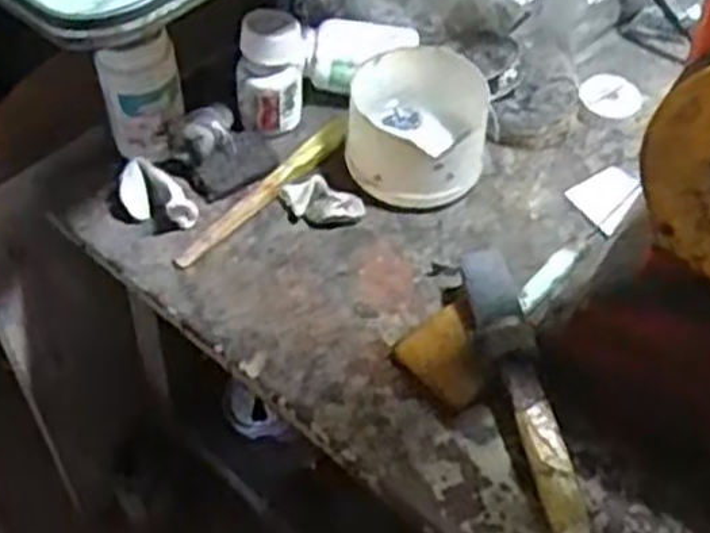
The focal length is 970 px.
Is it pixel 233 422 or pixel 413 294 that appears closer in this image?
pixel 413 294

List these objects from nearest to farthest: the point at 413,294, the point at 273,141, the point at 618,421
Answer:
1. the point at 618,421
2. the point at 413,294
3. the point at 273,141

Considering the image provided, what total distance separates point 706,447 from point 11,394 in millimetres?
713

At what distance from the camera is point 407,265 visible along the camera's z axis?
59.7cm

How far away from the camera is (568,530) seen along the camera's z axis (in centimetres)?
47.4

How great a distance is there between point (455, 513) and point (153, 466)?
406 millimetres

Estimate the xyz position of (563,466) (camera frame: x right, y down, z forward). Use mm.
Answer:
(103, 98, 496)

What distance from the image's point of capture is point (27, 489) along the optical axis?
101.2cm

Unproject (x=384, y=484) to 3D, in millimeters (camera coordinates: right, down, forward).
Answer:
(15, 111, 506)

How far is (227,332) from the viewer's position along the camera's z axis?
56.1cm

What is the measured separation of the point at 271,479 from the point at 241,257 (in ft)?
1.056

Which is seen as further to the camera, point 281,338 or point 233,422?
point 233,422

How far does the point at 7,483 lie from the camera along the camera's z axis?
100.7 cm

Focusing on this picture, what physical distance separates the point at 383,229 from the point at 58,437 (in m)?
0.350

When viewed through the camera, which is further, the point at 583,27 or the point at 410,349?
the point at 583,27

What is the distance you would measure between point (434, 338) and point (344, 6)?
266 mm

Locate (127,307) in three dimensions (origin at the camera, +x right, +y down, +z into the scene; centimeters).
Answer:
(-17.2, 3.1, 73.4)

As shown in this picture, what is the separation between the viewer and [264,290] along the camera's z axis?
0.579 m

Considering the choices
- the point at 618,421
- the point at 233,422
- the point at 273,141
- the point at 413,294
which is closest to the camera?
the point at 618,421

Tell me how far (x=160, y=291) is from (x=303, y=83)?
179 millimetres

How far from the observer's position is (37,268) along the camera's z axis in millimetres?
693

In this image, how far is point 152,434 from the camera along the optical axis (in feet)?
2.687

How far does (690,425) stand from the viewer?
490 millimetres
